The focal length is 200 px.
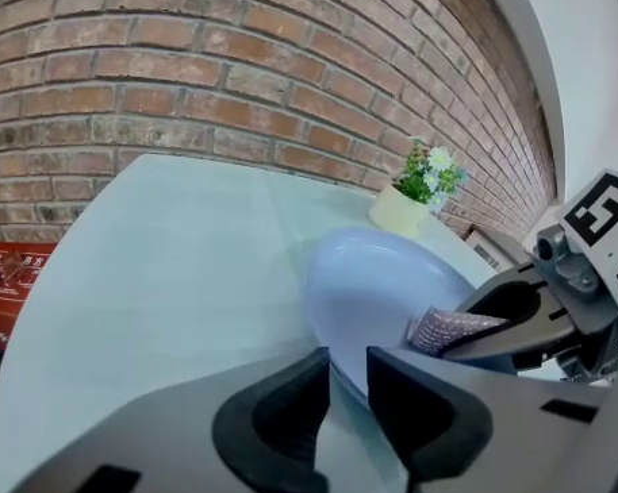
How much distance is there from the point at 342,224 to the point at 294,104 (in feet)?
0.845

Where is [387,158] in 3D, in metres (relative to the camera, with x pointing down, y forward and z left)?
(-0.236, 0.490, -0.202)

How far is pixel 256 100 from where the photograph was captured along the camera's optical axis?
33.1cm

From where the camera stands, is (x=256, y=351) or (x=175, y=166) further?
(x=175, y=166)

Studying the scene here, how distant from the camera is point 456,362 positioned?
0.375 feet

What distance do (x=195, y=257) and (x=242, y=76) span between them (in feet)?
1.073

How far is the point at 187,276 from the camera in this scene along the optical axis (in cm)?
16.2

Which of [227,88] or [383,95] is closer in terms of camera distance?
[227,88]

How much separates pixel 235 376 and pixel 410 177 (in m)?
0.345

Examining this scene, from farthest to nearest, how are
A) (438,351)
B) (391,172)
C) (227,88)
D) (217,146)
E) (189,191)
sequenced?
(391,172) → (217,146) → (227,88) → (189,191) → (438,351)

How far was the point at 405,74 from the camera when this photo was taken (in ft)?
1.152

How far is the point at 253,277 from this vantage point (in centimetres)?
18.4

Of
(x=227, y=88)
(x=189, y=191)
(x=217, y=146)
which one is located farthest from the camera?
(x=217, y=146)

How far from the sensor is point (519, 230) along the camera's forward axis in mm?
1312

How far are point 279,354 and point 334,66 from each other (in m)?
0.468

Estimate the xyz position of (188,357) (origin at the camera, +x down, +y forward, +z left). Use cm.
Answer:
(6.9, 11.4, 7.8)

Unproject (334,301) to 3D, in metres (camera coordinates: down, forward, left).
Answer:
(0.051, 0.181, -0.023)

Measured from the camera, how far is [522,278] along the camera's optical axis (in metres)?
0.112

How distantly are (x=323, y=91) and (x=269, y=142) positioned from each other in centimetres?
14.9

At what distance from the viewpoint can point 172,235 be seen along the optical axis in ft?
0.630

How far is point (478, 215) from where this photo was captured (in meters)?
0.836

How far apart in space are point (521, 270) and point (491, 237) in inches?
39.53

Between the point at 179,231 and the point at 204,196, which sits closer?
the point at 179,231
